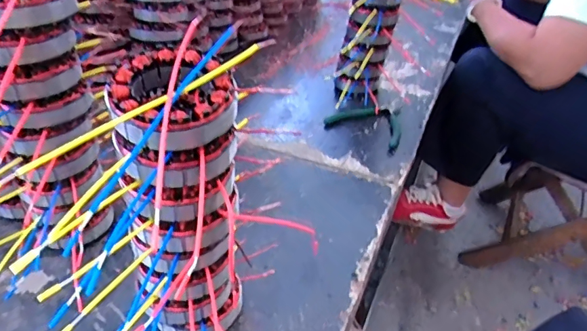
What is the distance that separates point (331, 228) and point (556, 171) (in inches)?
26.55

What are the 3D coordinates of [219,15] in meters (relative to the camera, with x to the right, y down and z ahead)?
(-0.152, -0.308, 0.969)

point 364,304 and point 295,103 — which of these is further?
point 364,304

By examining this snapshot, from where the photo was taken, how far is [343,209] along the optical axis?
0.609 metres

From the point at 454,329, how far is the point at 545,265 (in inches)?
13.10

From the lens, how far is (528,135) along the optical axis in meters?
1.006

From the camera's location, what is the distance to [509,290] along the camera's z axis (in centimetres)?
117.4

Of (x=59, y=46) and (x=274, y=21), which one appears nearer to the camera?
(x=59, y=46)

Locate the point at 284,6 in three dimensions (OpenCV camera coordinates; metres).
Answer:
(-0.022, -0.389, 1.149)

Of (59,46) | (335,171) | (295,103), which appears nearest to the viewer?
(59,46)

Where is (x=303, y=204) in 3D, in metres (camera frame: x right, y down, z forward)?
(0.013, 0.051, 0.621)

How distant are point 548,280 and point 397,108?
27.88 inches

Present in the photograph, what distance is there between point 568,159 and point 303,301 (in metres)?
0.806

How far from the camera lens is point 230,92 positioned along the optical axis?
32.7 centimetres

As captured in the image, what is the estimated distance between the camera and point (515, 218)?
1304mm

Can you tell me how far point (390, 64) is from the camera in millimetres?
947

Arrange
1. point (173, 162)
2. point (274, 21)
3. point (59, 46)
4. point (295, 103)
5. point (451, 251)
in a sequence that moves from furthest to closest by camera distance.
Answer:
point (451, 251), point (274, 21), point (295, 103), point (59, 46), point (173, 162)

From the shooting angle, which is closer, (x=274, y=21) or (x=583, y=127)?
(x=583, y=127)

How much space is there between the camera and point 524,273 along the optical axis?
1.206 metres

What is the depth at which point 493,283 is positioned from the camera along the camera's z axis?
1181mm

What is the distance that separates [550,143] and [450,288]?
44.1 cm

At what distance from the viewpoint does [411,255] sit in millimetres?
1280

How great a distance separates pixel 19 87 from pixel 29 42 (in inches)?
1.61
